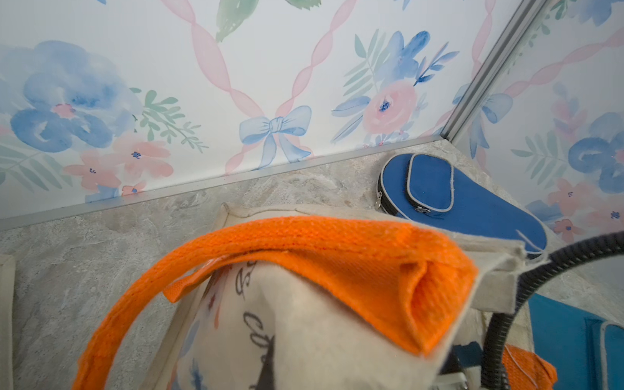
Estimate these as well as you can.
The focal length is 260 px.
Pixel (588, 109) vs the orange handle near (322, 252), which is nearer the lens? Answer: the orange handle near (322, 252)
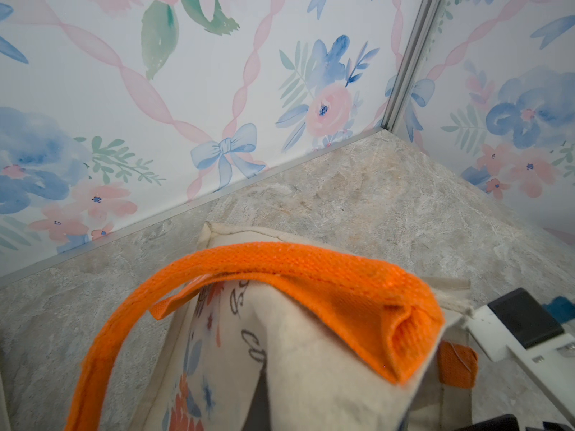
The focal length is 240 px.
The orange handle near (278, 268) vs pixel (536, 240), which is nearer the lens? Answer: the orange handle near (278, 268)
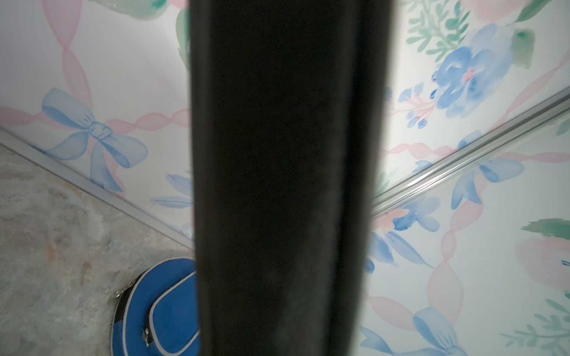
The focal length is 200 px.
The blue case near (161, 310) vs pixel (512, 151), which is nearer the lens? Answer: the blue case near (161, 310)
